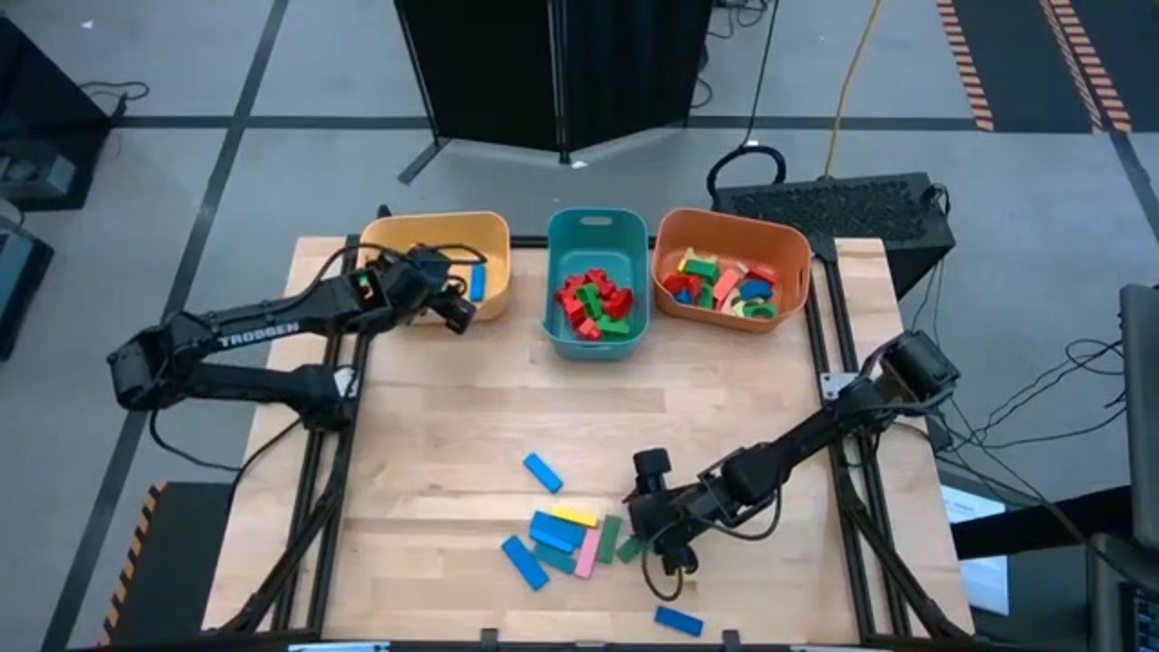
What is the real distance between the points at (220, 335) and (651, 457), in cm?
60.4
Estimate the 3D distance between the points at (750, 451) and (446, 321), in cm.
49.6
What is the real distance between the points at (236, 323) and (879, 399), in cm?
76.4
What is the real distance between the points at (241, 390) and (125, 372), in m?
0.144
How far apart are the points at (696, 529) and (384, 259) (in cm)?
61.3
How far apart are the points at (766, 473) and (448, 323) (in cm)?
52.0
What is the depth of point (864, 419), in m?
0.651
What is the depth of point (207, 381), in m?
0.759
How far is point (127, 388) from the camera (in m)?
0.671
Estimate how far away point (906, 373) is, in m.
0.668
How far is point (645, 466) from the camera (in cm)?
87.8
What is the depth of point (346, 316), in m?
0.756
